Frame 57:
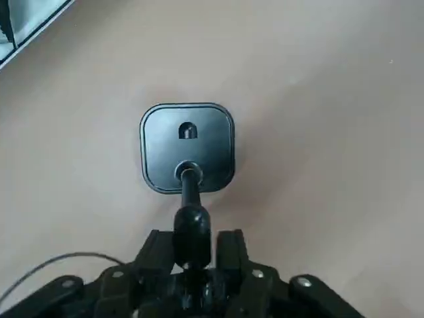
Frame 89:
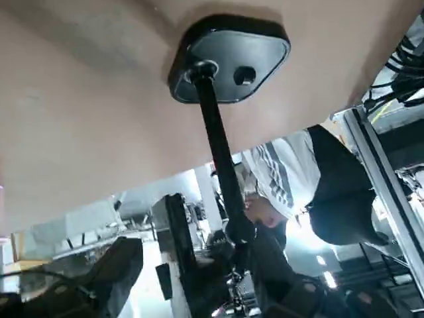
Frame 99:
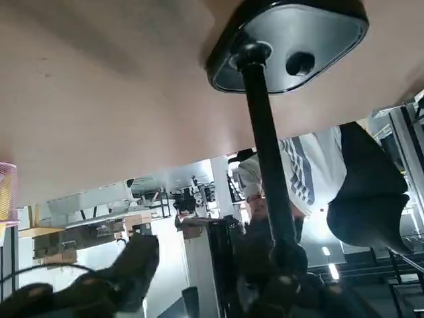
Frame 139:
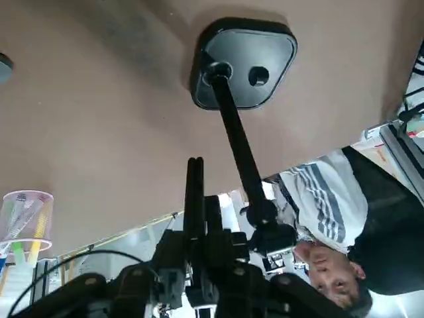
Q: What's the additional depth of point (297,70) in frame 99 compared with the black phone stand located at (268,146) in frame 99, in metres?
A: about 0.037 m
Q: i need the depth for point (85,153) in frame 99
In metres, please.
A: about 0.438 m
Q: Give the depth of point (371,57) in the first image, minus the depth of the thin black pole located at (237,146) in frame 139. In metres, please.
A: 0.109 m
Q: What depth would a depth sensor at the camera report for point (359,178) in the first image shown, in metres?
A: about 0.382 m
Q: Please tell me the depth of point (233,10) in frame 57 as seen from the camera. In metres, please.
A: about 0.346 m
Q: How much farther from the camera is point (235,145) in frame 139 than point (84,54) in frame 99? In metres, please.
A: 0.053 m
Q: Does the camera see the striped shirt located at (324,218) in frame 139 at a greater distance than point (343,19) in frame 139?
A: yes
